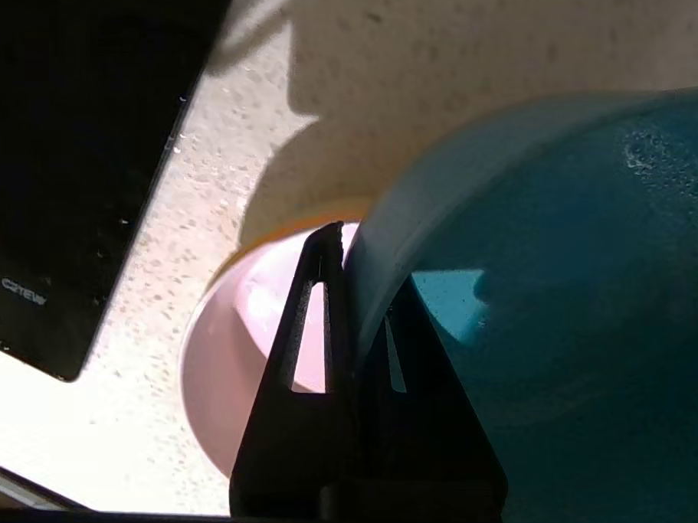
In camera coordinates, point column 45, row 286 has a depth of 22.1 centimetres.
The depth of point column 697, row 317 is 15.0 centimetres.
As the crow flies, point column 536, row 357 to point column 503, row 52 is 10.6 centimetres.
